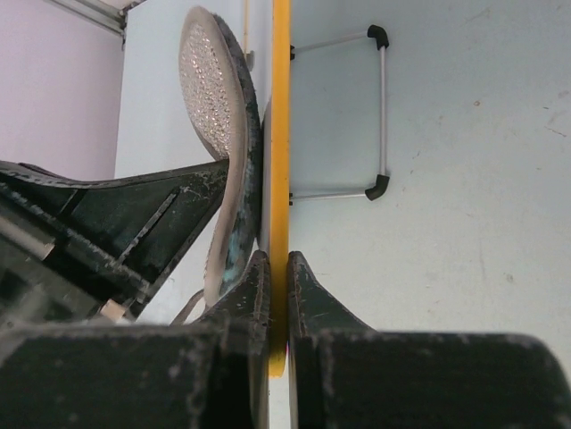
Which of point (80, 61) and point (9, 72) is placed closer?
point (9, 72)

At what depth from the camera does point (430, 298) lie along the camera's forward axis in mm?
307

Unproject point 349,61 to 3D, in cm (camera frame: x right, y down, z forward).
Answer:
(6.1, -14.7, 36.8)

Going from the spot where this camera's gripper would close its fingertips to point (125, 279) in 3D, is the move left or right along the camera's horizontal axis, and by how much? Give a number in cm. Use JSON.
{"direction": "left", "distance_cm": 7.7}

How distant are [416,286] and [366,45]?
224 mm

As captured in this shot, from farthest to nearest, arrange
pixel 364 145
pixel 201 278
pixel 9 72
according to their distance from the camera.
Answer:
pixel 9 72 > pixel 201 278 > pixel 364 145

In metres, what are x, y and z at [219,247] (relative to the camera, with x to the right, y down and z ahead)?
(-0.029, 0.014, 0.168)

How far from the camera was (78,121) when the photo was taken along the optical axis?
641 mm

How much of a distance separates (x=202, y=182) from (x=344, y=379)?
184 mm

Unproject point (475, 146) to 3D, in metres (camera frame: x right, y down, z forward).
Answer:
(0.147, -0.053, 0.297)

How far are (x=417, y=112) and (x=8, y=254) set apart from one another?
0.991ft

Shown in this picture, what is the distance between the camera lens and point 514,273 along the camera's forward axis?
27.5cm

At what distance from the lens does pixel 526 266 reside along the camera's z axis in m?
0.271

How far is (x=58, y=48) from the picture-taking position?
0.615m

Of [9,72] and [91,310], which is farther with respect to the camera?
[9,72]

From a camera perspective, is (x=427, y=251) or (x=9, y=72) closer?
(x=427, y=251)

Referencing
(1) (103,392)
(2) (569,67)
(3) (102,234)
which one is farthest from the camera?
(2) (569,67)

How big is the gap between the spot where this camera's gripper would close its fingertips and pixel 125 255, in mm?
88

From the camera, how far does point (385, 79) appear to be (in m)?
0.345

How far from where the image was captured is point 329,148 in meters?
0.373

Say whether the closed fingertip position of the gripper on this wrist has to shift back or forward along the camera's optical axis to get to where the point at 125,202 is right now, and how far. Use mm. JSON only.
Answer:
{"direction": "forward", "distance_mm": 49}

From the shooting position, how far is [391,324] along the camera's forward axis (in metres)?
0.325

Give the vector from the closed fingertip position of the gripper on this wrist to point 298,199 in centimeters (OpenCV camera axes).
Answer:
(1.5, -3.3, 24.0)

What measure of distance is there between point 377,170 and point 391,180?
0.016m

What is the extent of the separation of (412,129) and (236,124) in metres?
0.207

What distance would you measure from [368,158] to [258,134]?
19.7 cm

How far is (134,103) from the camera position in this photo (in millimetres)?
591
